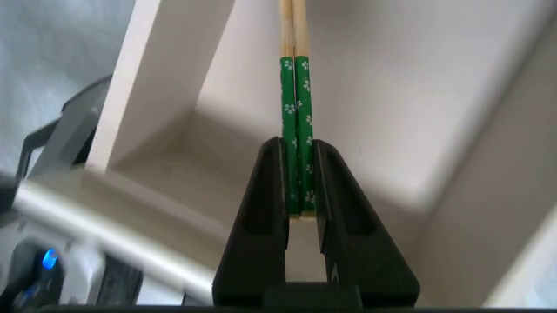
[request] Please tell me the depth of the pale drawer floor at (x=374, y=96) as seen from the camera.
[reply] 34.2 cm
[request] Okay, how far behind the spot at (x=472, y=113) does the spot at (x=78, y=81) sit?
[reply] 44.0 cm
[request] i need the depth for the spot at (x=132, y=55)
[reply] 22.7 cm
[request] Depth to the spot at (x=431, y=163), please.
[reply] 34.6 cm
